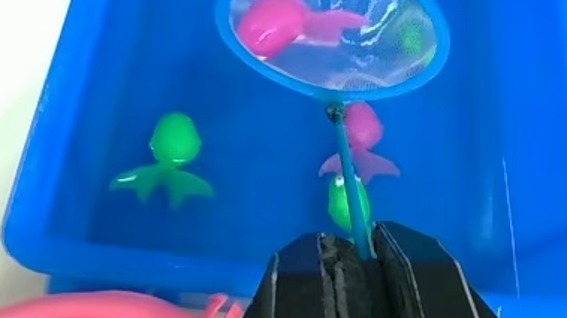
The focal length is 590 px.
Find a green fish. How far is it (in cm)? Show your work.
Location: (177, 144)
Edge pixels: (113, 179), (197, 152)
Span in pixels = √((197 − 113)² + (179 − 152)²) = 88 px
True span ≈ 3.3 cm
Distance = focal length × true span / span in pixels = 590 × 3.3 / 88 = 22.1 cm
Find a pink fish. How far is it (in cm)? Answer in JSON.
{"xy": [362, 126], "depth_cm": 24.0}
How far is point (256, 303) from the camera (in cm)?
7.1
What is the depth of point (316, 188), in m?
0.24
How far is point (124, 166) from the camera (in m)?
0.22
